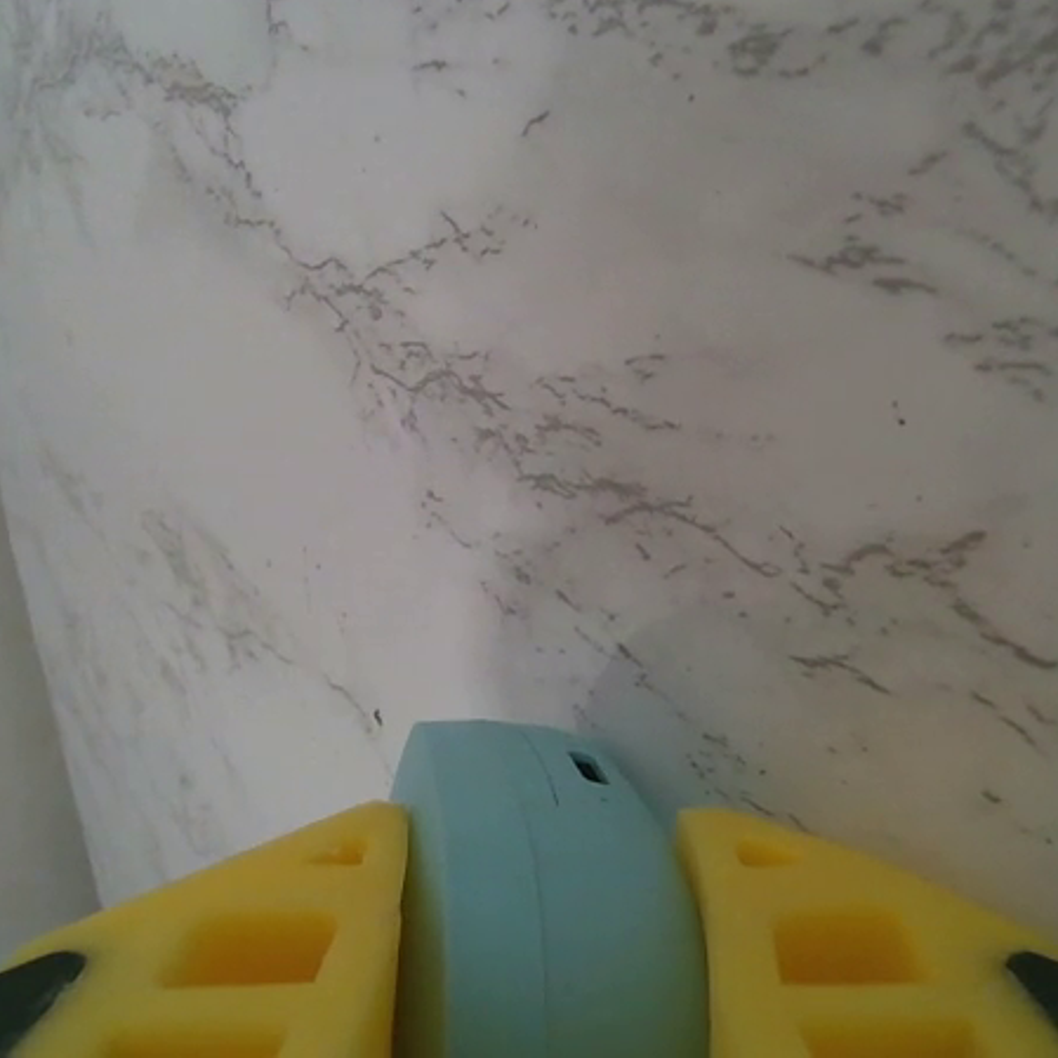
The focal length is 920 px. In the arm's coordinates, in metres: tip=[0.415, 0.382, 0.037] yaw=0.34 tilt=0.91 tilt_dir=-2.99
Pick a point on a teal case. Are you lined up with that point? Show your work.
Teal case: pixel (550, 896)
Where the gripper would land if lowered vertically: (682, 776)
Offset right in the picture ~ 0.012 m (measured parallel to the ground, though from here the point appears left of the landing spot)
Offset up in the picture ~ 0.008 m (measured parallel to the ground, though from here the point appears below the landing spot)
Picture right, in the arm's axes = (cos(yaw), sin(yaw)) = (cos(0.34), sin(0.34)) = (0.943, 0.333)
Picture up, in the arm's axes = (-sin(yaw), cos(yaw)) = (-0.333, 0.943)
Move = offset right * picture right + offset up * picture up = 0.012 * (0.943, 0.333) + 0.008 * (-0.333, 0.943) = (0.009, 0.012) m
Goal = tip + move = (0.415, 0.382) + (0.009, 0.012) = (0.424, 0.394) m
Distance to move = sqrt(0.009**2 + 0.012**2) = 0.015 m
Lined up (within 0.02 m)? 0.015 < 0.02, so yes
